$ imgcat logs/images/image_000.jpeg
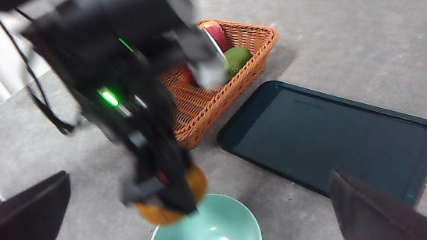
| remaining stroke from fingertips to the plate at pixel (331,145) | 32.0 cm |
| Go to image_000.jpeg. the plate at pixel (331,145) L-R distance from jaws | right by 17.9 cm |
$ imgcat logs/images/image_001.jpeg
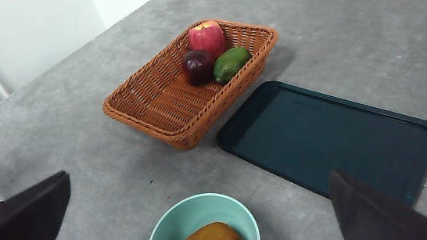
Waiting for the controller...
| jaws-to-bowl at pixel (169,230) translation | left by 3.5 cm, down by 22.1 cm, forward by 22.2 cm |
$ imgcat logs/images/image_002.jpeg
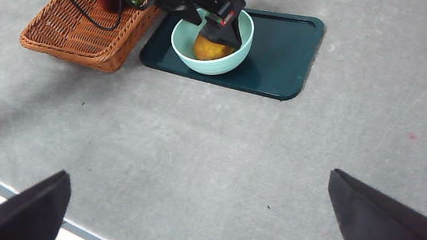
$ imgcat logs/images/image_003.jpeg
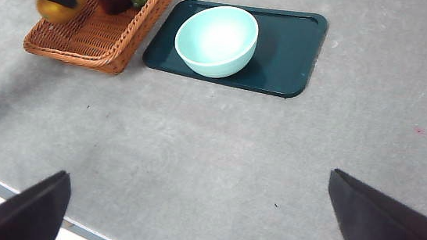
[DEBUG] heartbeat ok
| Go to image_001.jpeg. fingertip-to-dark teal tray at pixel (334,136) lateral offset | right by 18.7 cm |
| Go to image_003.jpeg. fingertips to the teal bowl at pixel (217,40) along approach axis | 44.3 cm |
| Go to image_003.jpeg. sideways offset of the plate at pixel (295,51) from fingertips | right by 14.2 cm |
